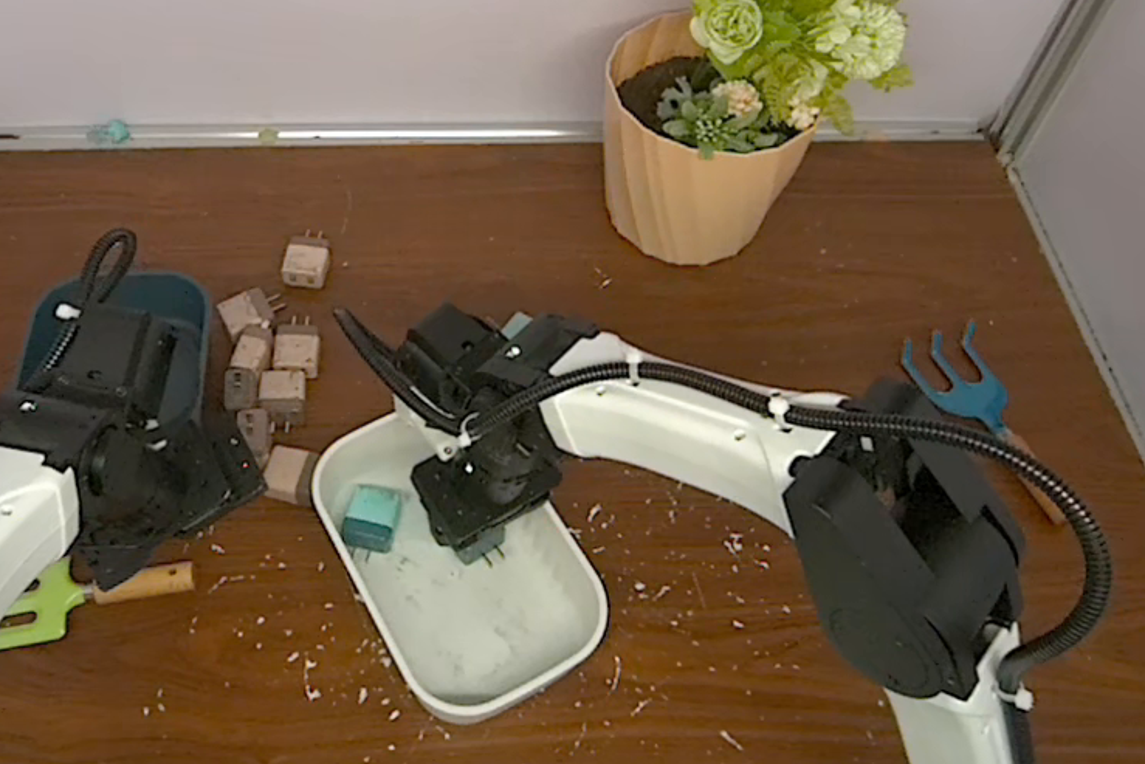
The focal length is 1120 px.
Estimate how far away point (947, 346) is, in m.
1.057
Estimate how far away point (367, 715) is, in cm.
85.0
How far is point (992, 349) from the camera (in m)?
1.065
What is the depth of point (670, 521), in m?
0.947
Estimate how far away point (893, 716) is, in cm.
59.9
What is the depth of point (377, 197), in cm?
118.2
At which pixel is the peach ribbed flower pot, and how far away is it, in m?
(671, 199), 1.034 m
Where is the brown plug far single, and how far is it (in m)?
(304, 259), 1.108 m
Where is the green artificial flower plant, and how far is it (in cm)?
(787, 28), 93.4 cm
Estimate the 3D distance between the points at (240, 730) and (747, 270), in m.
0.636
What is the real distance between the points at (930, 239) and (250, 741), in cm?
79.7
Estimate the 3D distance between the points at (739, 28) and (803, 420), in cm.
46.3
